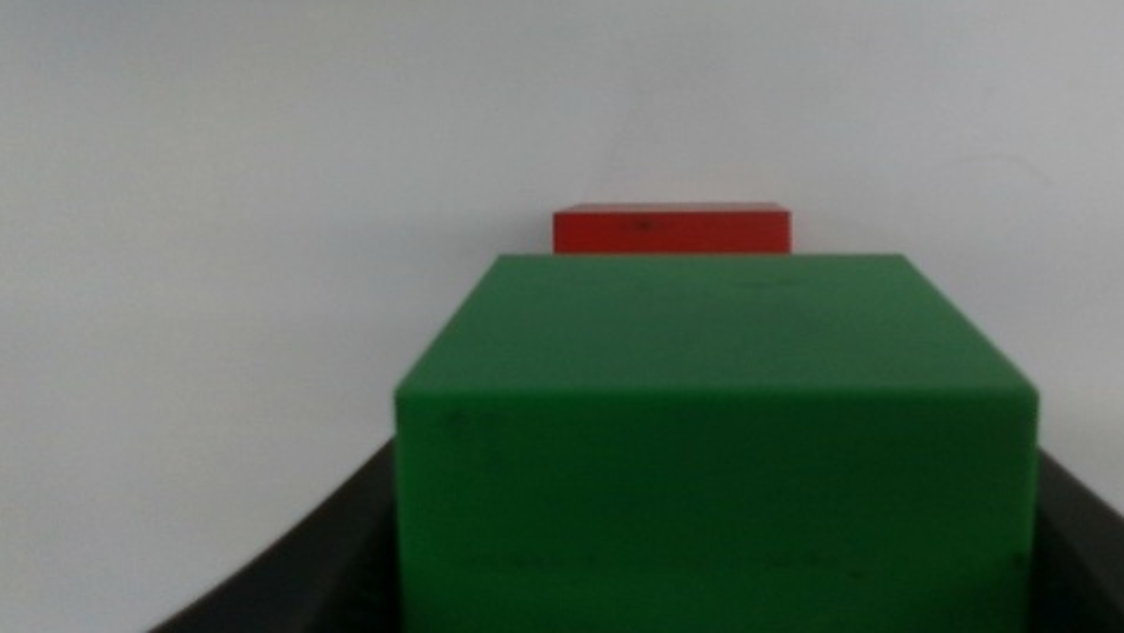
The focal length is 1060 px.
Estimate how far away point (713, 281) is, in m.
0.129
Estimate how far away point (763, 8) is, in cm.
25.5
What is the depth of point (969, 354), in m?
0.099
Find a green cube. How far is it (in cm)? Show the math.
Location: (718, 448)
Edges: (398, 444), (1035, 444)
Size in the image = 1035 - 398 = 637 px
True size ≈ 5.2 cm
Depth = focal length · true size / size in the image = 1060 · 5.2 / 637 = 8.7 cm
